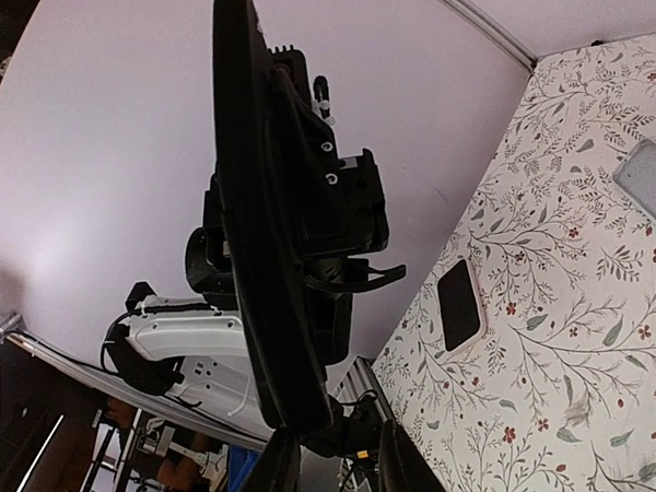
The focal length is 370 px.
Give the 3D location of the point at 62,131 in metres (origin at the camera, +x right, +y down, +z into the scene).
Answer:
(-0.490, -0.212, 0.548)

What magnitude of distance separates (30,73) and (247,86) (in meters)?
0.732

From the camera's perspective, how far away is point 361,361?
2.448 ft

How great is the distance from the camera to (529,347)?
379 mm

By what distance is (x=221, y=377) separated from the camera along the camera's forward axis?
0.448 metres

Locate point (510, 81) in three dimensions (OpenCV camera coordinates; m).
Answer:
(0.380, -0.346, 0.667)

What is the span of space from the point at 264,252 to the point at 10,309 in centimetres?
85.6

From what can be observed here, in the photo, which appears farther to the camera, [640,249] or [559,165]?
[559,165]

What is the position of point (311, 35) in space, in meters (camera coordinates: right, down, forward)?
(-0.031, -0.372, 0.589)

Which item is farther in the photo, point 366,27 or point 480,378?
point 366,27

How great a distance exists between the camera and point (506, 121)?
27.16 inches

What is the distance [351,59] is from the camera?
61.2 centimetres

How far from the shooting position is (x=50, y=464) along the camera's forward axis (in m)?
3.130

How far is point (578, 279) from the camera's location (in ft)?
1.159

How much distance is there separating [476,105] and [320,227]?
0.641 m

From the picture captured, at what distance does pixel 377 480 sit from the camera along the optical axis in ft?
1.595

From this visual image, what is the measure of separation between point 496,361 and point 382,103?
475 mm

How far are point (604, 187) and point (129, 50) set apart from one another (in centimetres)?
76.0

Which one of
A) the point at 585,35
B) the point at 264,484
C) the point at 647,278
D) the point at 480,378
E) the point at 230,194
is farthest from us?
the point at 585,35

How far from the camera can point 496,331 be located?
44.2 cm

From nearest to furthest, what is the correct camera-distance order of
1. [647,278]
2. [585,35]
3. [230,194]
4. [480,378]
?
[230,194] → [647,278] → [480,378] → [585,35]
